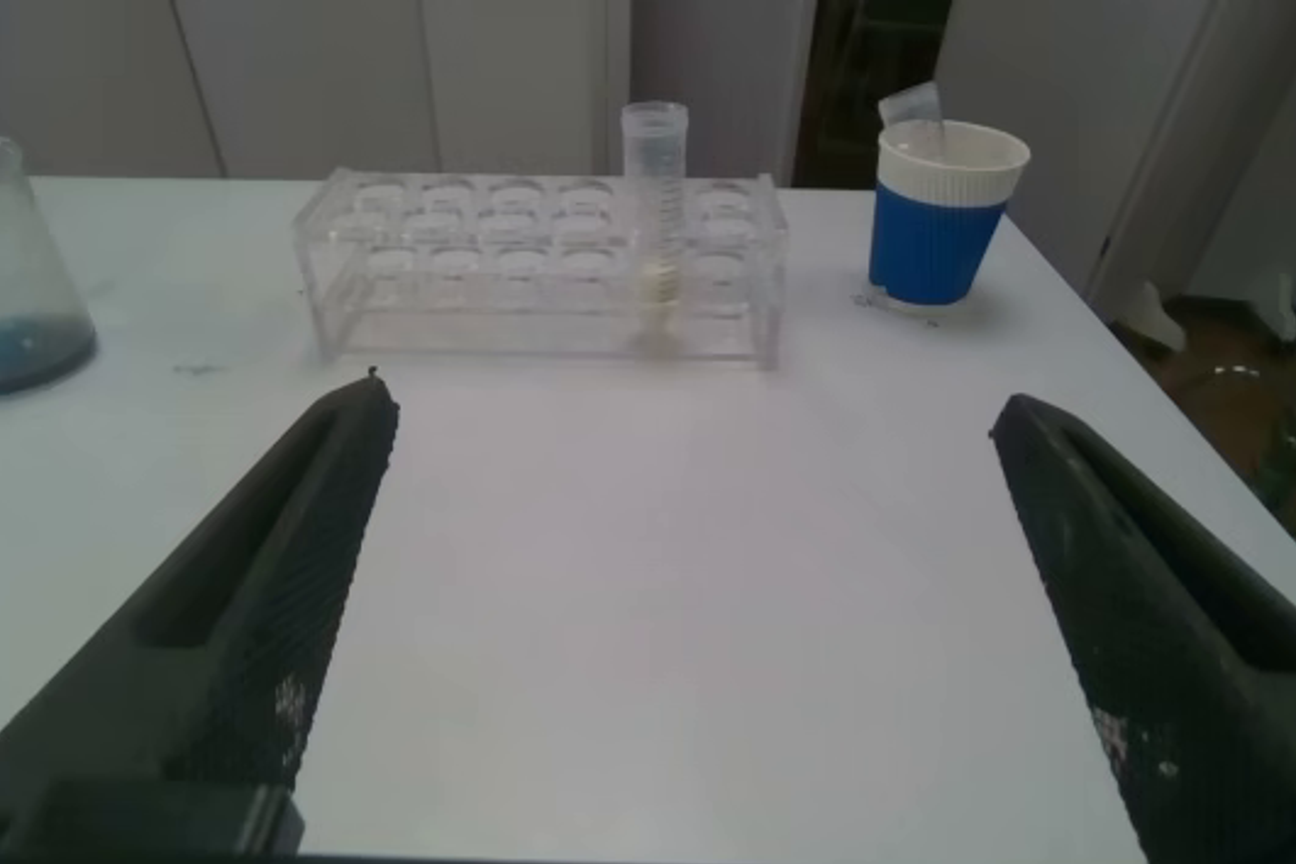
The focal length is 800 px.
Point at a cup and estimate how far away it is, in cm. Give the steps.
Position in the image: (953, 162)
Opposite edges: (941, 306), (956, 124)
Span in the image = √((956 - 941)² + (306 - 124)²) = 183 px
Actual span ≈ 10.0 cm
Distance = focal length · actual span / span in the image = 800 · 10.0 / 183 = 43.7 cm
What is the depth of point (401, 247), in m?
0.39
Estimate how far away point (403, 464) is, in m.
0.35
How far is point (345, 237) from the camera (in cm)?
38.6
